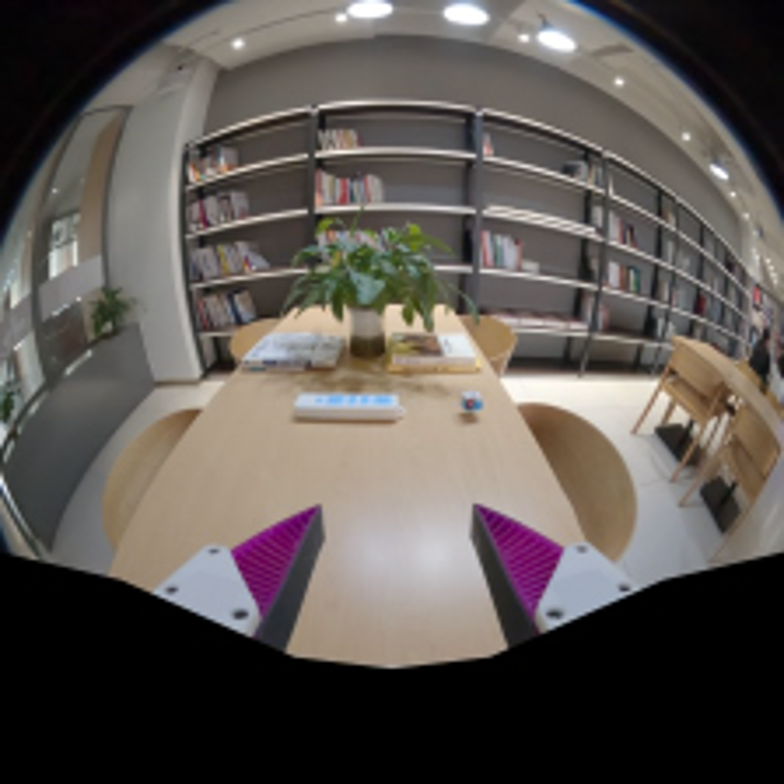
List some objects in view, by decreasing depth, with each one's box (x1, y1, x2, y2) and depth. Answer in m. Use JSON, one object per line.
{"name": "wooden chair", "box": [462, 315, 518, 374], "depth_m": 1.166}
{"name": "wooden chair", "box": [228, 318, 280, 360], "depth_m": 1.024}
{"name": "book", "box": [242, 332, 343, 371], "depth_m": 0.763}
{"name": "book", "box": [388, 332, 476, 368], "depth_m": 0.759}
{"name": "white power strip", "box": [294, 392, 406, 420], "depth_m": 0.554}
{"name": "small blue white object", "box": [462, 392, 483, 413], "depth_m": 0.548}
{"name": "wooden chair", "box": [518, 402, 637, 560], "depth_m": 0.477}

